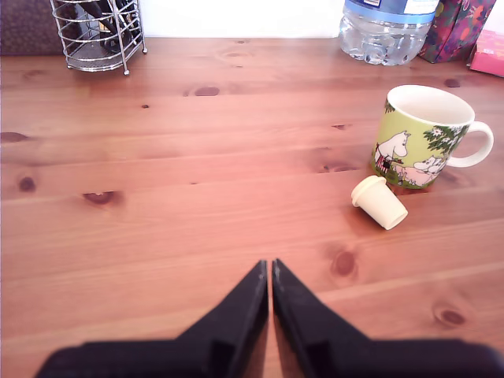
1. In an unaltered print of this photo, which half, right or left, should you tell a friend to check for the coffee cup? Return JSON.
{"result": "right"}
2. Which vertical edge of the frame is not the closest one to the coffee cup, right or left? Return JSON.
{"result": "left"}
3. Going from the top of the image toward the bottom, which do you get to later: the cream coffee capsule located at (x=378, y=201) or the coffee cup? Return JSON.
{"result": "the cream coffee capsule"}
